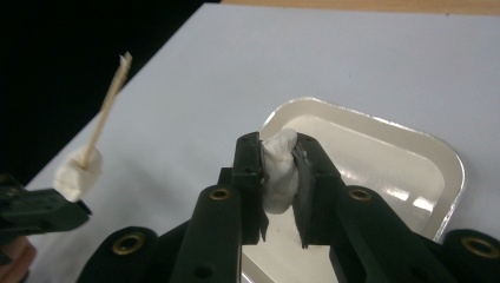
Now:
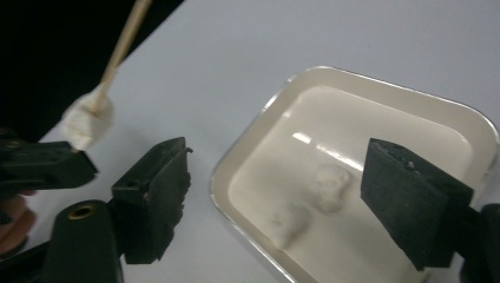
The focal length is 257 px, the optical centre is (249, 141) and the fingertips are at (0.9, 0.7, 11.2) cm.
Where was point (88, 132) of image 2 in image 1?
[77, 186]
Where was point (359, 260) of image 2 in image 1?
out of view
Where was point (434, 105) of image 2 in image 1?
[407, 135]
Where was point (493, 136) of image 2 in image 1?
[459, 165]
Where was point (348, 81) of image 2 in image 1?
[330, 112]
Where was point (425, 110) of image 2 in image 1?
[399, 139]
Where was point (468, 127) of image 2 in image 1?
[438, 157]
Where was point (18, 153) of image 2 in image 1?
[15, 202]
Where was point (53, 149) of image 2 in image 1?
[48, 196]
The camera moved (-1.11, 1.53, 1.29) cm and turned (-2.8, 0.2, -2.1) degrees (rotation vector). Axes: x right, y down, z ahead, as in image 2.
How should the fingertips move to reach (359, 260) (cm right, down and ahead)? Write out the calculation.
Match in image 1: out of view, so can't triangulate
Depth ≈ 15.5 cm
Right of the camera = (x - centre x) * depth / focal length = (359 - 249) * 15.5 / 257 = 6.6 cm
Down from the camera = (y - centre y) * depth / focal length = (260 - 141) * 15.5 / 257 = 7.2 cm
From the fingertips = (right, down, depth) - fingertips = (6.6, 7.2, 15.5) - (0.9, 0.7, 11.2) = (5.7, 6.5, 4.3) cm
Between the fingers? no
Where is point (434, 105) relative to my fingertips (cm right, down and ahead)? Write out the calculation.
Match in image 1: (407, 135)
Lens distortion: small
Without the rotation = (407, 135) rotated by (2.8, -0.2, 2.1) degrees = (406, 128)
Shift in x = 406 - 434 = -28 px
Pixels from centre = 406 - 249 = 157 px
Depth = (focal length * move right - pixels from centre * move ahead) / shift = (257 * (-1.11) - 157 * 1.29) / (-28) = (-285.27 - 202.53) / (-28) = -487.8 / (-28) = 17.4 cm
Right of the camera ≈ 12.7 cm
Down from the camera ≈ -2.4 cm
From the fingertips = (right, down, depth) - fingertips = (12.7, -2.4, 17.4) - (0.9, 0.7, 11.2) = (11.8, -3.1, 6.2) cm
Between the fingers? no
